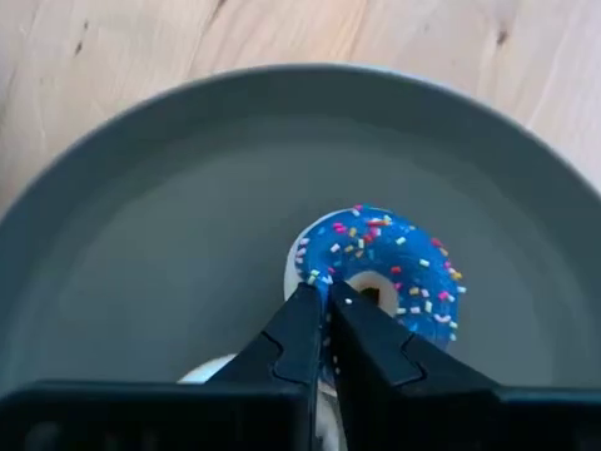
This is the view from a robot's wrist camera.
- please estimate depth for the spot at pixel (569, 41)
- ~160 millimeters.
- Would the spot at pixel (120, 313) be more than 300 millimeters from the camera in this shot?
- No.
- What depth does the camera see the spot at pixel (115, 160) at?
- ~113 millimeters.
- Guess how far the spot at pixel (279, 137) is from the lens.
- ~130 millimeters.
- How far off is the spot at pixel (1, 152) from whoever took this picture?
- ~122 millimeters.
- The spot at pixel (115, 160) is how far from the spot at pixel (569, 41)?
- ~169 millimeters.
